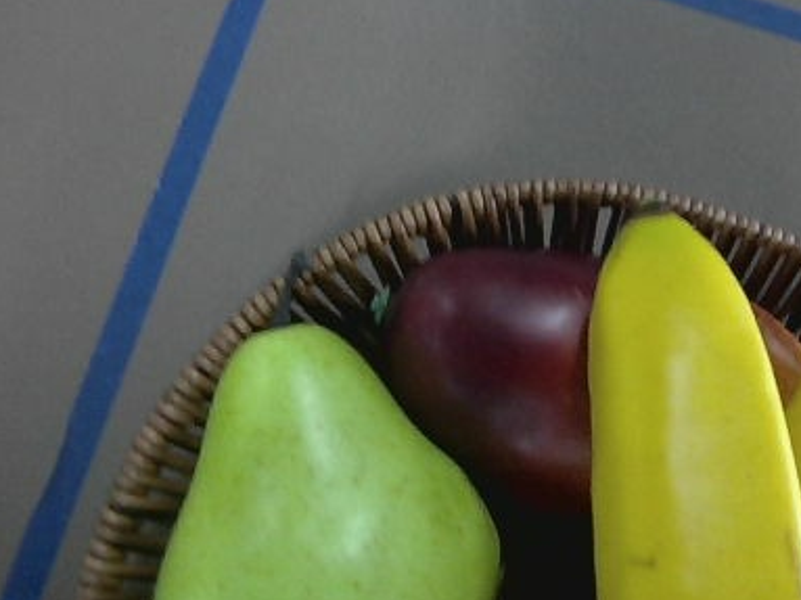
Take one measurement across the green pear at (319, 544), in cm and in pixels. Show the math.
Real span ≈ 7.0 cm
Opposite edges: (185, 503), (493, 599)
Span in the image = √((493 − 185)² + (599 − 503)²) = 323 px
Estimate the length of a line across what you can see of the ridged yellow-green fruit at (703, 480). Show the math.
Real span ≈ 3.6 cm
Opposite edges: (593, 487), (793, 476)
Span in the image = √((793 − 593)² + (487 − 476)²) = 200 px
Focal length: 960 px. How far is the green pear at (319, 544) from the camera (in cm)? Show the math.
Depth = focal length × real span / span in the image = 960 × 7.0 / 323 = 20.8 cm
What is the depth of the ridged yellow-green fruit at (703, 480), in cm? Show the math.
Depth = focal length × real span / span in the image = 960 × 3.6 / 200 = 17.3 cm
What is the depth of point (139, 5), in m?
0.287
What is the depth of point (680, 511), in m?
0.166
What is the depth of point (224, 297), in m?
0.275
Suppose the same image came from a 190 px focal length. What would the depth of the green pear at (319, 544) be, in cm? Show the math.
Depth = focal length × real span / span in the image = 190 × 7.0 / 323 = 4.1 cm
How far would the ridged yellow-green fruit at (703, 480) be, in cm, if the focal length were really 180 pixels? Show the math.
Depth = focal length × real span / span in the image = 180 × 3.6 / 200 = 3.2 cm
